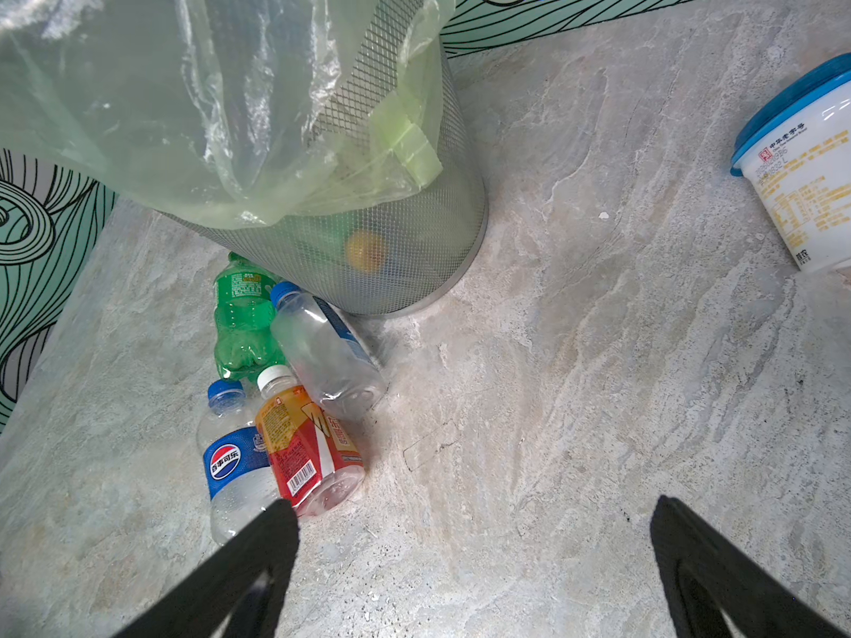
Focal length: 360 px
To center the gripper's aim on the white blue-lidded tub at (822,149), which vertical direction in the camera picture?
Up
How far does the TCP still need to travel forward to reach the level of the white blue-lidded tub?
7.4 inches
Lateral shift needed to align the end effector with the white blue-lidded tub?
Right 9.0 inches
